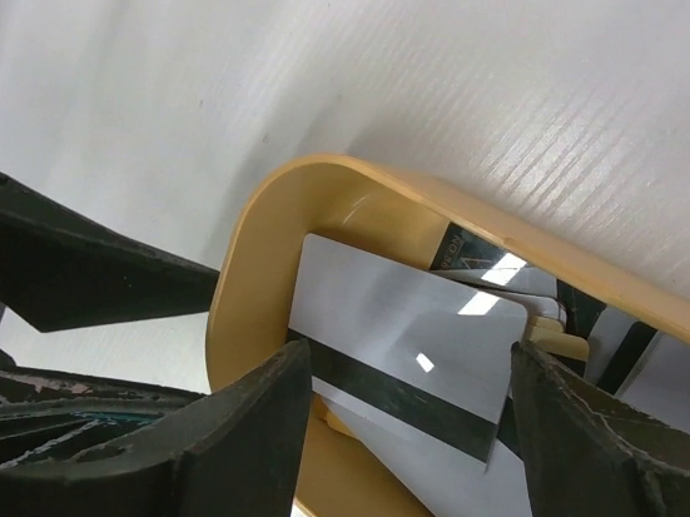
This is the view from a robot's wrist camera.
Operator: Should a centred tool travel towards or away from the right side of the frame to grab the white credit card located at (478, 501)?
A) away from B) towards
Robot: B
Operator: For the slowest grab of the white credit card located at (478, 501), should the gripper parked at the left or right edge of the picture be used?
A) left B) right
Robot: A
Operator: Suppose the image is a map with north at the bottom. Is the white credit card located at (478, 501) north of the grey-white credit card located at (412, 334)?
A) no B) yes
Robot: B
